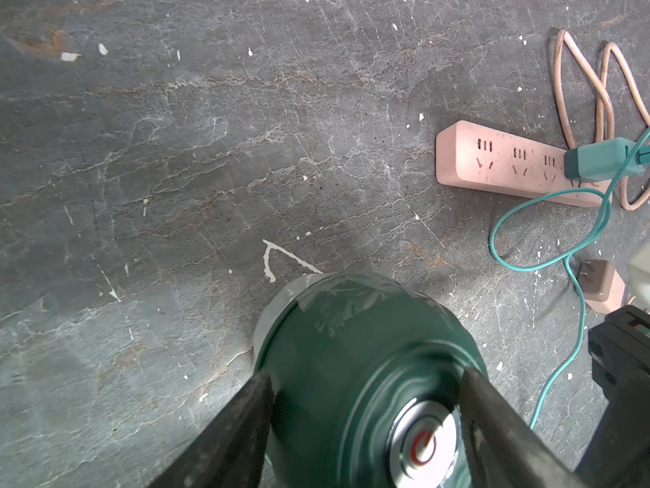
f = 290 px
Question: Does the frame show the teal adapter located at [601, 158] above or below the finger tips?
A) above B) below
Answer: A) above

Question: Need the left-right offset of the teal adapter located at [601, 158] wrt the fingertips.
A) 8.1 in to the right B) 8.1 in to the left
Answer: A) 8.1 in to the right

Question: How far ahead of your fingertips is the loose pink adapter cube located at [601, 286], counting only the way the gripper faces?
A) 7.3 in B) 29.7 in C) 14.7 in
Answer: A) 7.3 in

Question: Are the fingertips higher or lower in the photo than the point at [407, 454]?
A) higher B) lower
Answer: A) higher

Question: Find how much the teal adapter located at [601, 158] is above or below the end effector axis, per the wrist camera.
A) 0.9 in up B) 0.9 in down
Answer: A) 0.9 in up

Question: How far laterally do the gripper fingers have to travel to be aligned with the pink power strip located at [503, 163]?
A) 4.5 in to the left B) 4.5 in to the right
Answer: B) 4.5 in to the right

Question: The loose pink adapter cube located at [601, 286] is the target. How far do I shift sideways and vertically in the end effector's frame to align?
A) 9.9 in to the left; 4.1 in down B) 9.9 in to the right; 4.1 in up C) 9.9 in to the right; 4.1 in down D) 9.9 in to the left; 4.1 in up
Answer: C) 9.9 in to the right; 4.1 in down

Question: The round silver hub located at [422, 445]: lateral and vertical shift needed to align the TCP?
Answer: 0.7 in to the right; 0.2 in down

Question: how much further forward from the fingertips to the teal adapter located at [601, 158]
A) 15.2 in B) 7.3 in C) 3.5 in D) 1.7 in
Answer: B) 7.3 in

